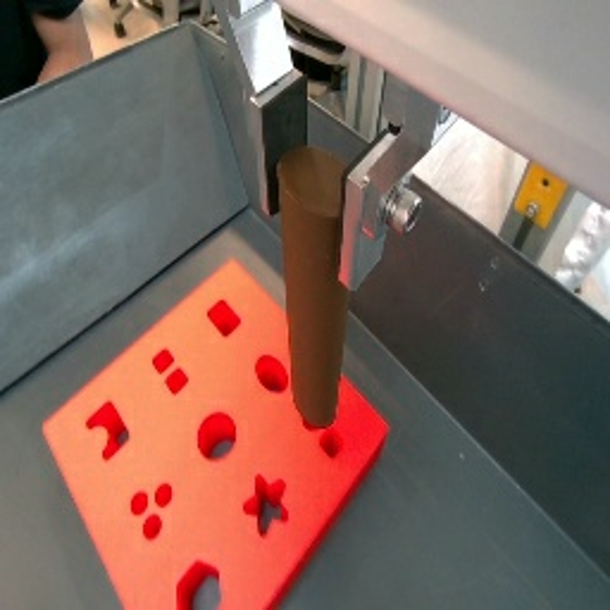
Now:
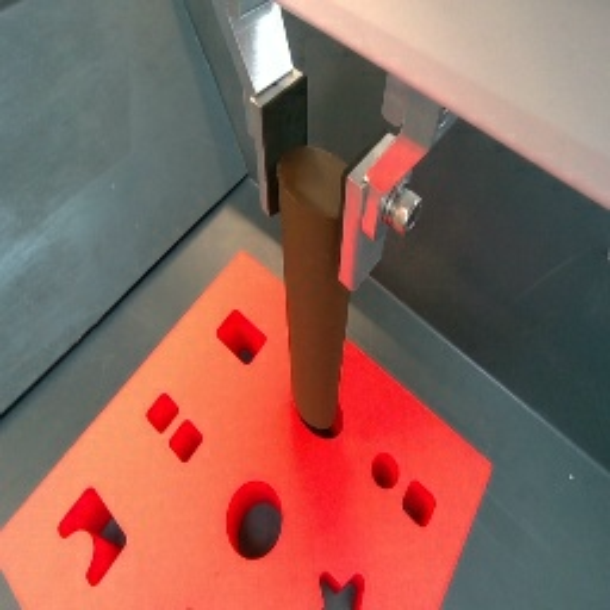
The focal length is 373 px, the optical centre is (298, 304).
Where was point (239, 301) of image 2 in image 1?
[226, 294]
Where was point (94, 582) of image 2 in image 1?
[106, 458]
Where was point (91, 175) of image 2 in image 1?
[130, 192]
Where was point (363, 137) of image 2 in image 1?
hidden
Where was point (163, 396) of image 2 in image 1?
[164, 350]
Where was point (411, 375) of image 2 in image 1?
[351, 368]
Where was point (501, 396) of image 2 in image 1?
[419, 393]
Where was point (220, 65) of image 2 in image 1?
[232, 121]
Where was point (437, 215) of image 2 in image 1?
hidden
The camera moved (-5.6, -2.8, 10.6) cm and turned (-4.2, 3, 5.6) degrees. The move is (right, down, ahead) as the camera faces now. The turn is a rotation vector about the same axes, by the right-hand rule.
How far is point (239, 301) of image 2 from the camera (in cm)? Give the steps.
In image 1: (226, 294)
Lens distortion: small
Without the rotation = (226, 294) rotated by (4.2, -3, -5.6) degrees = (203, 274)
Parallax in x = 203 - 239 = -36 px
Pixels from centre = 203 - 298 = -95 px
Depth = (focal length * move right - pixels from centre * move ahead) / parallax = (373 * (-5.6) - (-95) * 10.6) / (-36) = (-2088.8 - (-1007)) / (-36) = -1081.8 / (-36) = 30.0 cm
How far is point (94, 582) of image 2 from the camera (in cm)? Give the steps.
In image 1: (106, 458)
Lens distortion: small, but non-square pixels can throw off triangulation
Depth: about 22.3 cm
